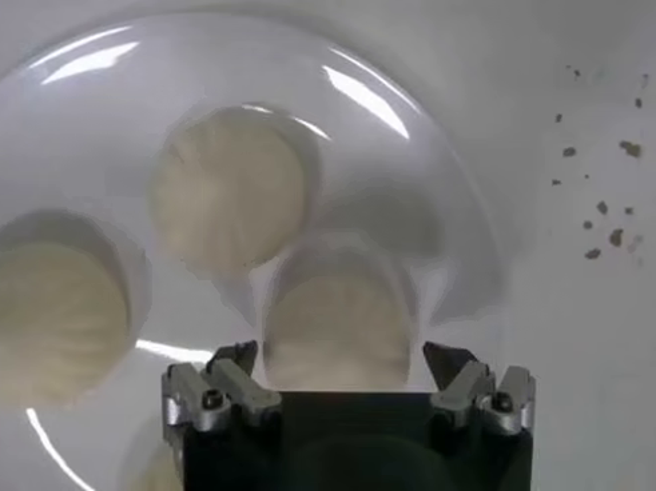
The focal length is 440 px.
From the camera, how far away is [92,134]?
0.761 feet

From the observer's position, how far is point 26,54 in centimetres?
24.1

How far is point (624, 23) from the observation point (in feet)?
0.915

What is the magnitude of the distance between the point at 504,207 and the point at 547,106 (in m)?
0.068

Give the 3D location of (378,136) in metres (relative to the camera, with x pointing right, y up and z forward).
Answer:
(0.028, 0.059, 0.243)

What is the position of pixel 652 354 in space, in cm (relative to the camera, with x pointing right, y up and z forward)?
(20.2, -6.8, 27.6)

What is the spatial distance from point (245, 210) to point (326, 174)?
5.0 centimetres

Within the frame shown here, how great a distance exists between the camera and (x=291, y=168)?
240 millimetres

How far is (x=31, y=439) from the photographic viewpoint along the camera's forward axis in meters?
0.230

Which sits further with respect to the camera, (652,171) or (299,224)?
(652,171)

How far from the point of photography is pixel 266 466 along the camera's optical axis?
127 mm

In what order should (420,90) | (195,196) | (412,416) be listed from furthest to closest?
(420,90), (195,196), (412,416)

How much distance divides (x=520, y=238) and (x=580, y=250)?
39mm

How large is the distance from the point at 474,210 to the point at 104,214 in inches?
8.05

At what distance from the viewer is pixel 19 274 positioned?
209 millimetres

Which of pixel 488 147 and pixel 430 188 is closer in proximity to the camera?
pixel 430 188

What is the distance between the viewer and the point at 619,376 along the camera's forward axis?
10.76 inches

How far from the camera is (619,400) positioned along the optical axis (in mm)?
273

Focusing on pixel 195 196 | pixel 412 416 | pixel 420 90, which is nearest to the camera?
pixel 412 416

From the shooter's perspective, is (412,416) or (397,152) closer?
(412,416)

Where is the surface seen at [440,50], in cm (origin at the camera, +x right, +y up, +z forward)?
(6.7, 11.7, 26.6)

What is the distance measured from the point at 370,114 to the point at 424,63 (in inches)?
2.21

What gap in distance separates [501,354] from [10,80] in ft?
0.984
